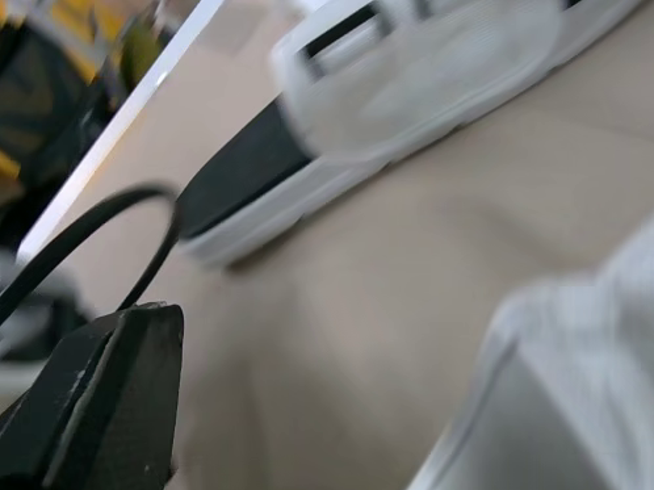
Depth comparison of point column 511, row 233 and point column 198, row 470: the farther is point column 198, row 470.
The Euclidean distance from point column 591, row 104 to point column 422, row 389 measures 11.7 cm.
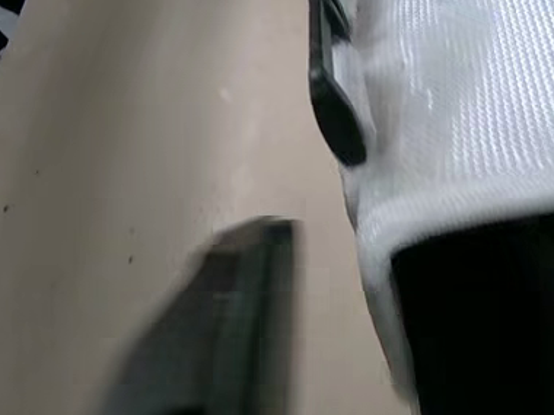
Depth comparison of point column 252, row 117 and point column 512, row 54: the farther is point column 252, row 117.
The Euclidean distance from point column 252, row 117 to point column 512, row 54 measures 11.3 cm.
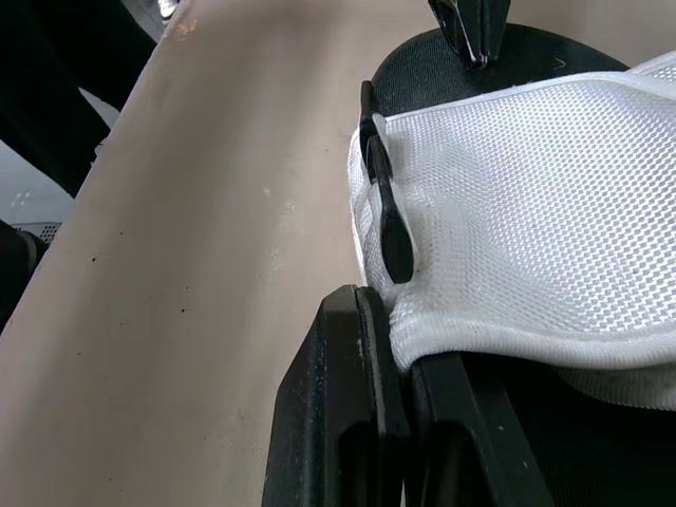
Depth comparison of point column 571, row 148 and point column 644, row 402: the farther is point column 571, row 148.
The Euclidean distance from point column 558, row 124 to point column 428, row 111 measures 3.5 cm.
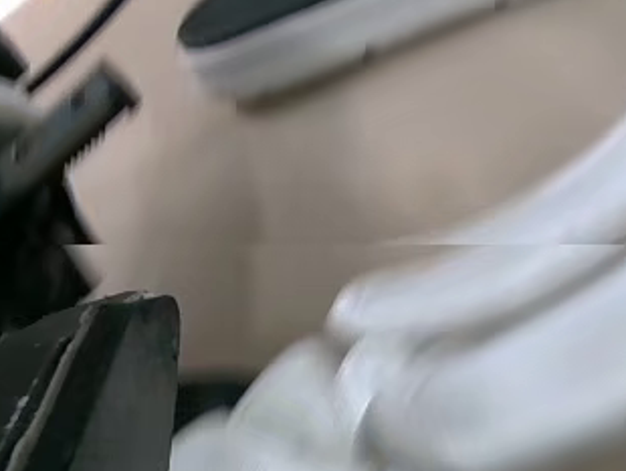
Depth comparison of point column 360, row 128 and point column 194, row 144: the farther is point column 194, row 144.
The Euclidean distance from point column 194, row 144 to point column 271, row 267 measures 10.1 cm.
